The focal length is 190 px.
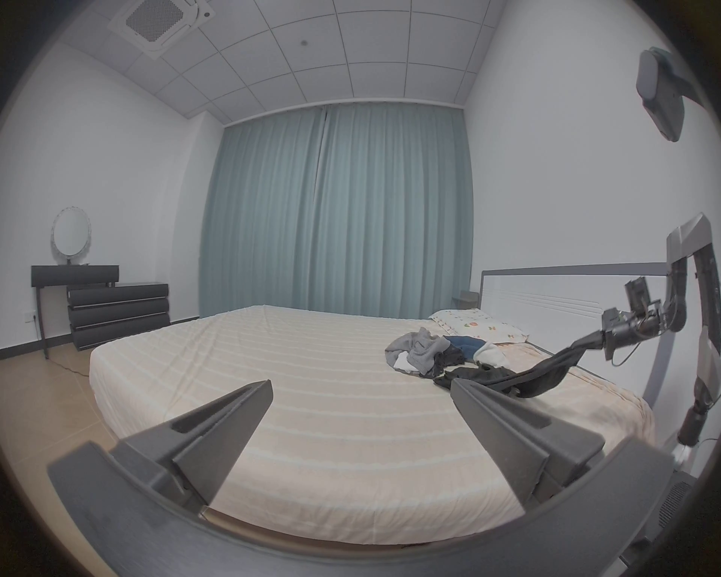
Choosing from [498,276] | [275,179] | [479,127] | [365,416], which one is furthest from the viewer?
[275,179]

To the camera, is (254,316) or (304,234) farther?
(304,234)

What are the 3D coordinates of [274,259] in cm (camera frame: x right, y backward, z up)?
(-95.2, -206.4, 32.1)

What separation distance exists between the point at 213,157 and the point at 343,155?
1947 millimetres

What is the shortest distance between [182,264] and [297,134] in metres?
2.178

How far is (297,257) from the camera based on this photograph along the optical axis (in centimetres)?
203.1

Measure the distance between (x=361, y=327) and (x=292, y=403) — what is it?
865 mm

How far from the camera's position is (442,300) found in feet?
6.273

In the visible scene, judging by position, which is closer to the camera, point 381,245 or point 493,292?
point 493,292

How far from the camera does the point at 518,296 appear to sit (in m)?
1.024

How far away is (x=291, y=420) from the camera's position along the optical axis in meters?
0.381

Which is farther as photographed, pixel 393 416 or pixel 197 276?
pixel 197 276

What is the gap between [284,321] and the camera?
1.241 metres

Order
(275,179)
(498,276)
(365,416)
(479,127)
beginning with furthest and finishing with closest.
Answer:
(275,179) → (479,127) → (498,276) → (365,416)

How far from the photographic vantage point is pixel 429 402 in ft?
1.589

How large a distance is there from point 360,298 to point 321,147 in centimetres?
178.5

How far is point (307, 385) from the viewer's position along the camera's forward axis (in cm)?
54.2

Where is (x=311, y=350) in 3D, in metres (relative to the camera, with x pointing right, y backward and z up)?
(-0.212, -0.812, -0.270)

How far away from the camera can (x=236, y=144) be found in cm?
205.8

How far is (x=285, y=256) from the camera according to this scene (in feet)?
6.711

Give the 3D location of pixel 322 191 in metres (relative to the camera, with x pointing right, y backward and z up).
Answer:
(-0.407, -1.968, 1.046)

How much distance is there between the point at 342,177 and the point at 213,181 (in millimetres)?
1902

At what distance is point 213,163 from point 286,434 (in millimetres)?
3332
